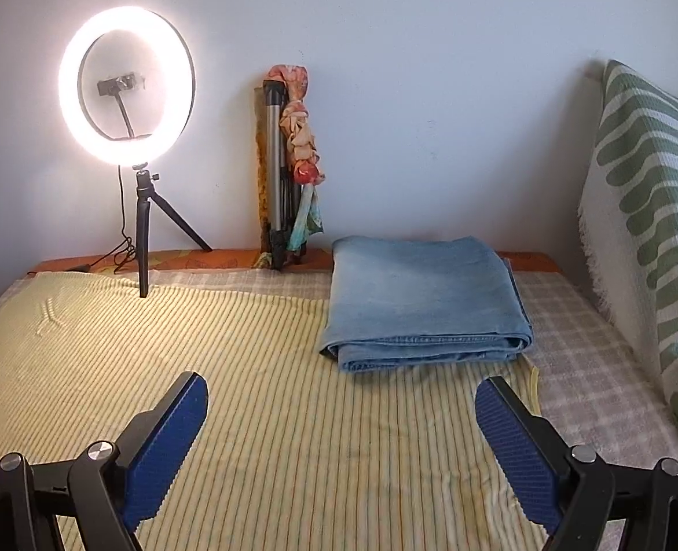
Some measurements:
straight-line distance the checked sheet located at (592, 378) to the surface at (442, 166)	42 centimetres
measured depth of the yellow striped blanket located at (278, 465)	30 centimetres
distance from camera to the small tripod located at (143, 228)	54 centimetres
